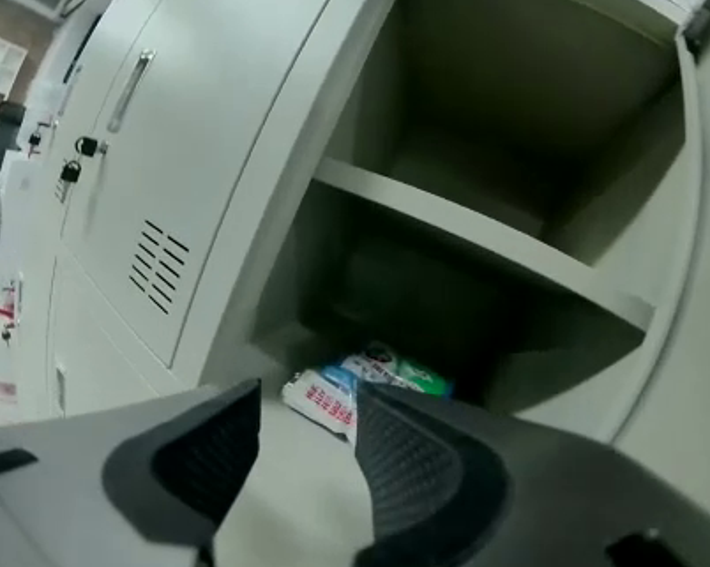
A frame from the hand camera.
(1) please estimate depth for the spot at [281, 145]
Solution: It's about 15.1 cm away.
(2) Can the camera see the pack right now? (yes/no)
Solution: yes
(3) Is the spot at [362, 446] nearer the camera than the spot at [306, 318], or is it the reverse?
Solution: the spot at [362, 446]
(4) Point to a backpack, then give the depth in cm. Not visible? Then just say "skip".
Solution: skip
